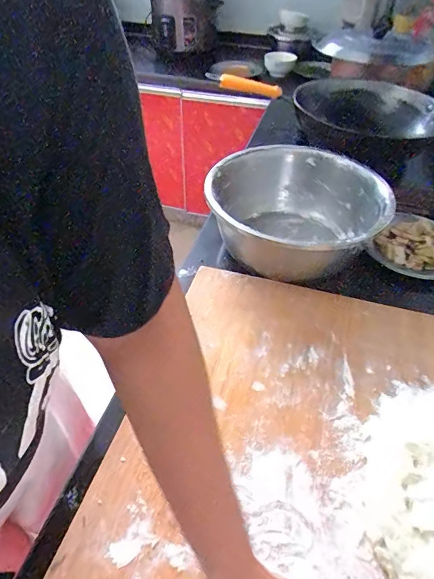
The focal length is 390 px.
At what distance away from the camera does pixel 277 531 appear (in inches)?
16.85

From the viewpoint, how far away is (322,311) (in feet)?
2.11

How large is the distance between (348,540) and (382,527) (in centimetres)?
4.7

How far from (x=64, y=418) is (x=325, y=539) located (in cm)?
35.1

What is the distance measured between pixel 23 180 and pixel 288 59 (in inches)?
68.36

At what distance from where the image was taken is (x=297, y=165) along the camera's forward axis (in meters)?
0.85

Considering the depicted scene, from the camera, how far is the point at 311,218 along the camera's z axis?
2.860ft

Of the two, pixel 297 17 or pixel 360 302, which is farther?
pixel 297 17

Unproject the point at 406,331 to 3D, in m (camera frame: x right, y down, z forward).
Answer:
(0.300, 0.067, 0.615)

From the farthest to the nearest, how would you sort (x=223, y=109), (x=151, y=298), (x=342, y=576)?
(x=223, y=109)
(x=342, y=576)
(x=151, y=298)

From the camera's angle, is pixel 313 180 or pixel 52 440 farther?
pixel 313 180

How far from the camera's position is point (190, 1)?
1899 mm

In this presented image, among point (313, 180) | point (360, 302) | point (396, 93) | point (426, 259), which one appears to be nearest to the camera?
point (360, 302)

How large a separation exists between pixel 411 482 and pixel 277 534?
153mm

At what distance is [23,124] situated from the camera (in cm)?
23.1

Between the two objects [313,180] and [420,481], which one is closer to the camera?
[420,481]

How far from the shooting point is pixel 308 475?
0.47 metres

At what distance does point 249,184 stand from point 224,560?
2.402 ft

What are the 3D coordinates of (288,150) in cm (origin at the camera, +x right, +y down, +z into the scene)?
(15.8, -30.6, 84.4)

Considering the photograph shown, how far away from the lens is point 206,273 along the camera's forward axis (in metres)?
0.72

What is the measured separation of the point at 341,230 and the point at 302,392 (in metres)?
0.43

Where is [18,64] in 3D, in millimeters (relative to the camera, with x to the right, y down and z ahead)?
(-111, -126, 213)

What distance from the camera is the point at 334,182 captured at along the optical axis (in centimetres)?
84.2
